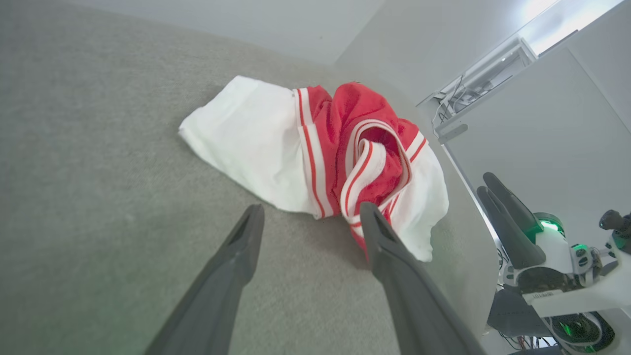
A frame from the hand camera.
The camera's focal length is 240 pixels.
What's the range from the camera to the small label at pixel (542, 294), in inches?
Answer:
Its depth is about 8.7 in.
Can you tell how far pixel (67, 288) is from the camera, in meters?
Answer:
0.107 m from the camera.
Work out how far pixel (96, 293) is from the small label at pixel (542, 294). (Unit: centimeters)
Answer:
Approximately 34.4 cm.
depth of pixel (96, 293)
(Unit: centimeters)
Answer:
Maybe 11.3 cm.
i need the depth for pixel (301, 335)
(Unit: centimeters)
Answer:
17.0 cm, roughly.
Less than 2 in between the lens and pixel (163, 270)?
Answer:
nope
